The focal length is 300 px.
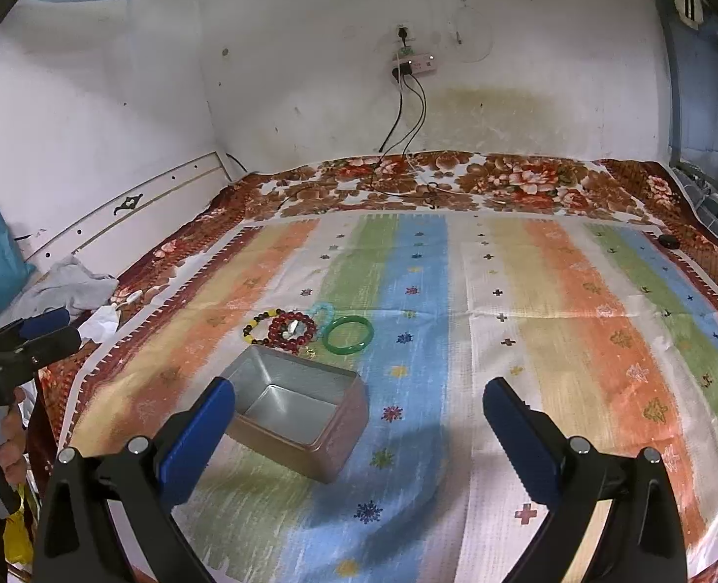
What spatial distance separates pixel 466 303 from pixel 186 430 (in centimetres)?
43.1

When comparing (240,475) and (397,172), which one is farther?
(397,172)

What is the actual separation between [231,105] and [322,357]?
1.365m

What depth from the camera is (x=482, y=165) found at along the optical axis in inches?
36.40

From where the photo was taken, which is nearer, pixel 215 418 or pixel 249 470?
pixel 215 418

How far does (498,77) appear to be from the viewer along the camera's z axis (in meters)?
0.826

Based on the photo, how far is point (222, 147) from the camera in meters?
1.280

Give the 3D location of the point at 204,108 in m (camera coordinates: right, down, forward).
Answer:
(-0.762, -0.902, 1.148)

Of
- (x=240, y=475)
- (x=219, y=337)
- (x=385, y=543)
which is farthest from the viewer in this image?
(x=219, y=337)

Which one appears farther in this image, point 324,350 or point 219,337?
point 219,337

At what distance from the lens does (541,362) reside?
1.039 ft

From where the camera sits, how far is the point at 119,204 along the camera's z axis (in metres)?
0.809

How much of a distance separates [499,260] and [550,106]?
0.840 metres

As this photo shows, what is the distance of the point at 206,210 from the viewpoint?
3.723ft

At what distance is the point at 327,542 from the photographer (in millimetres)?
187

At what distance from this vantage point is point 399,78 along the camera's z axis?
2.954 ft

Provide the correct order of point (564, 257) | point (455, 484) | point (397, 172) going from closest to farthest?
point (455, 484), point (564, 257), point (397, 172)

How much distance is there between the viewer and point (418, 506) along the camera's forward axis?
8.20 inches

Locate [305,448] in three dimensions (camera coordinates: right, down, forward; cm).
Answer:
(-4.3, 12.6, 21.6)

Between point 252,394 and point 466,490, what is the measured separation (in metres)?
0.256

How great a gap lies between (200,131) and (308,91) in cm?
55.1

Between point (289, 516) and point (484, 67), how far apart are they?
1308 mm

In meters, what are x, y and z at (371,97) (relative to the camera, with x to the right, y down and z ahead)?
(0.048, -0.768, 1.017)
